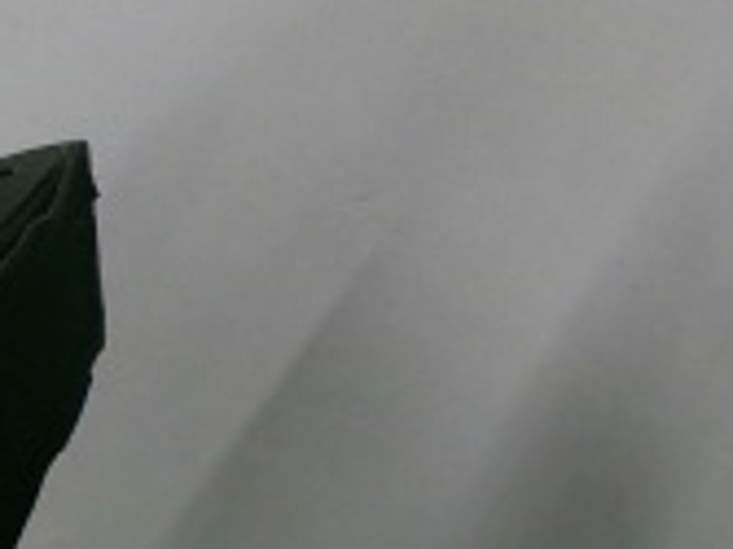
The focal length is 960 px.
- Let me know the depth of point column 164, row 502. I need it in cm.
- Roughly 12.9 centimeters.
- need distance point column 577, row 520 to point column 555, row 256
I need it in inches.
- Roughly 1.4 inches.
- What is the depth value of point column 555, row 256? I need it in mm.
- Roughly 139 millimeters.
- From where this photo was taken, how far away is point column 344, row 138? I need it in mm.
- Roughly 146 millimeters.
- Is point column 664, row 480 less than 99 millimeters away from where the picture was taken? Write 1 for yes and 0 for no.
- 0
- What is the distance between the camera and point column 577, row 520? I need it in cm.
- Roughly 12.7 centimeters.
